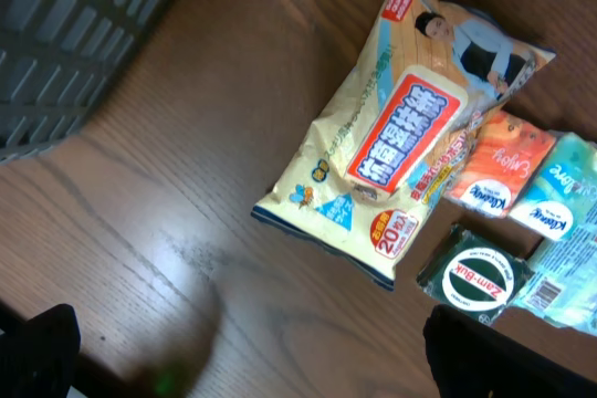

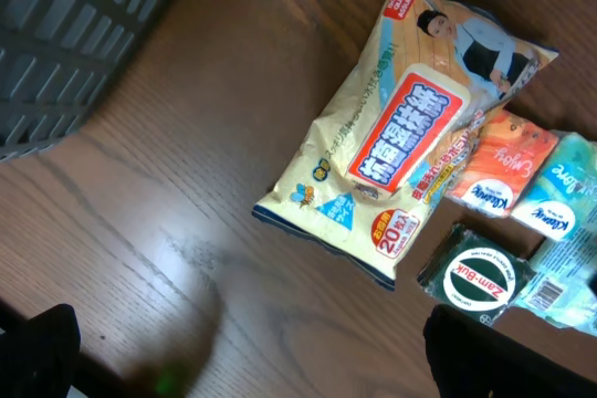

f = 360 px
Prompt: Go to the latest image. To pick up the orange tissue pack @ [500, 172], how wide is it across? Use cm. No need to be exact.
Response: I'd put it at 5 centimeters.

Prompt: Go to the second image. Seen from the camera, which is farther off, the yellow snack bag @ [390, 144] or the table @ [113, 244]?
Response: Looks like the table.

